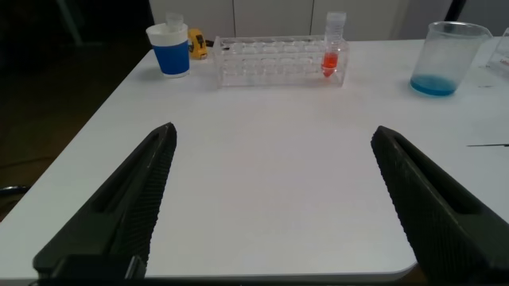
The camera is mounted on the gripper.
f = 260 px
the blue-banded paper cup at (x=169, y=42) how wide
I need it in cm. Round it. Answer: Maybe 6 centimeters.
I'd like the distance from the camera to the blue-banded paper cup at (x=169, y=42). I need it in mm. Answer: Close to 476 millimeters.
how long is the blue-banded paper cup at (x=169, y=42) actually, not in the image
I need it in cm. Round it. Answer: About 10 centimeters.
